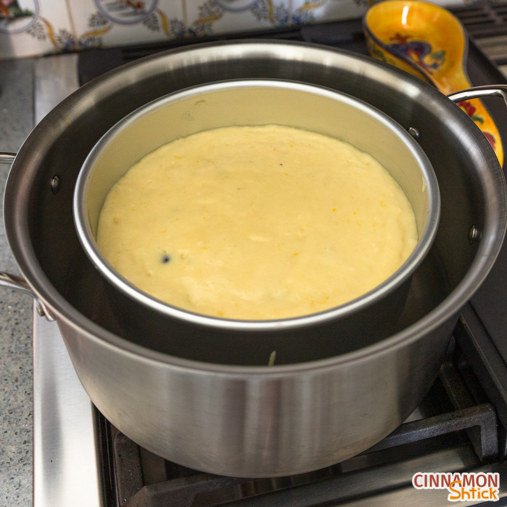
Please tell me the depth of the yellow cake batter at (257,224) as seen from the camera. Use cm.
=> 48.3
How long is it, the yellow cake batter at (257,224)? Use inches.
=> 7.5
